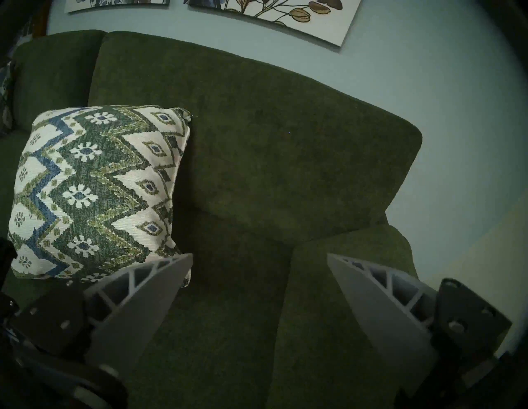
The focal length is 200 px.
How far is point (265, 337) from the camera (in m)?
0.408
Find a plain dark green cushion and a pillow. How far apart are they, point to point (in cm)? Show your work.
Plain dark green cushion: at (290, 158), depth ≈ 49.2 cm
Pillow: at (98, 168), depth ≈ 31.1 cm
Gap in the image plane ≈ 35.7 cm
Depth gap = 49.2 − 31.1 = 18.1 cm
Total distance = √(gap in the image plane² + depth gap²) = √(35.7² + 18.1²) = 40.0 cm
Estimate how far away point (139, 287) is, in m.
0.067
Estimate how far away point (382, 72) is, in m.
0.625
